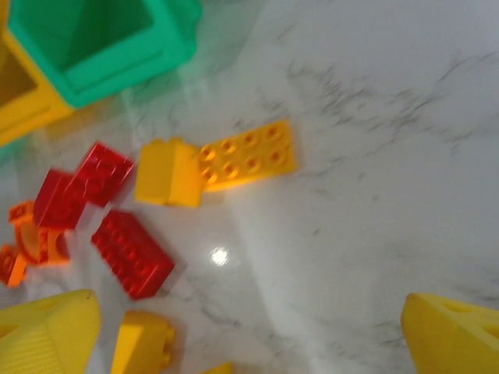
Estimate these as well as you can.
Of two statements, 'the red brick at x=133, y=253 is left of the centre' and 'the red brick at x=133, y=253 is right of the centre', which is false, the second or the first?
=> The second.
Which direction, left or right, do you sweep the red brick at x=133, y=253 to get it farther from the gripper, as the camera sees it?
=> Left.
